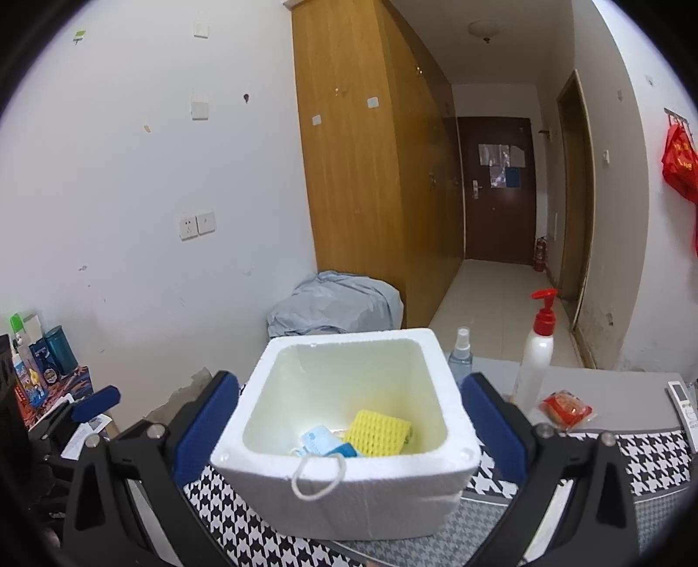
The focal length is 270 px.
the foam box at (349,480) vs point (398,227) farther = Point (398,227)
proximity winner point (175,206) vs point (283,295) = Point (175,206)
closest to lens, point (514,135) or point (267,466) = Point (267,466)
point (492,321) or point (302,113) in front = Point (302,113)
